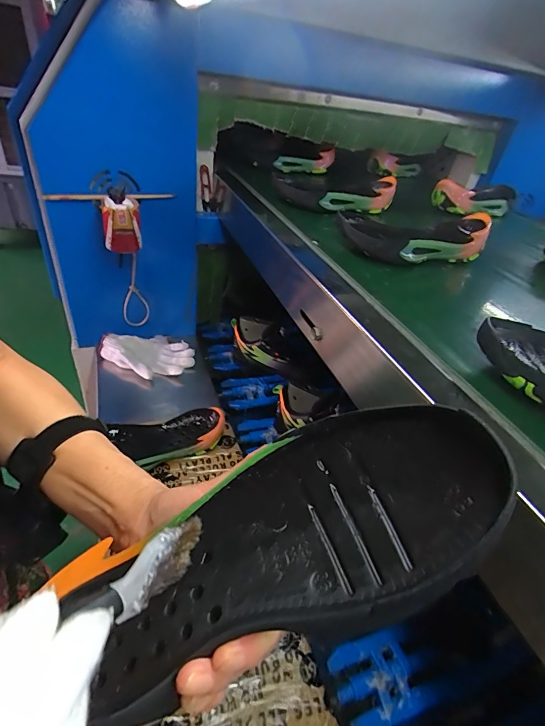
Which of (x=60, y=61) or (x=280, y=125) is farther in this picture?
(x=280, y=125)

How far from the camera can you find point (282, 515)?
0.689 ft

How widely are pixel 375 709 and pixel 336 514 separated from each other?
17.82 inches

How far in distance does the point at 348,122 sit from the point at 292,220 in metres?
0.364

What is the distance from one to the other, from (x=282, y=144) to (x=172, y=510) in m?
0.853

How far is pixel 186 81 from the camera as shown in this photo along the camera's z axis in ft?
2.190

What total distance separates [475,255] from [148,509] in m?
0.561

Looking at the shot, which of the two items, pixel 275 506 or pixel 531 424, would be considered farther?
pixel 531 424

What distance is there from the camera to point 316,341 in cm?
46.5

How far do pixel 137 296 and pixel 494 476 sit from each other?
825 millimetres

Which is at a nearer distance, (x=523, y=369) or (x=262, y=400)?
(x=523, y=369)

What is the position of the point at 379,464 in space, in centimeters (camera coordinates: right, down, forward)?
(5.5, 5.3, 19.6)

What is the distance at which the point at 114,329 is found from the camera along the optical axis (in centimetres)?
87.3

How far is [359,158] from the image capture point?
0.910 m

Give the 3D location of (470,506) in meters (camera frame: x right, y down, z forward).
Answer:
(0.084, 0.061, 0.162)

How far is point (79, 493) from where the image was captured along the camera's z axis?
27.4 centimetres

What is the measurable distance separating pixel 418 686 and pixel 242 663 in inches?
18.81

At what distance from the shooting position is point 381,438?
198 mm

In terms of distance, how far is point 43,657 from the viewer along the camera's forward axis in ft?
0.467

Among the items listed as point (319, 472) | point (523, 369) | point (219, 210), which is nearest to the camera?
point (319, 472)

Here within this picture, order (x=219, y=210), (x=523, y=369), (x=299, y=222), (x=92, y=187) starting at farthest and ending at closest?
(x=219, y=210)
(x=92, y=187)
(x=299, y=222)
(x=523, y=369)

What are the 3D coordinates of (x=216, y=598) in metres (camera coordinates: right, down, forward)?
(-0.029, 0.121, 0.194)

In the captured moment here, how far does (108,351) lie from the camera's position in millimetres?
837
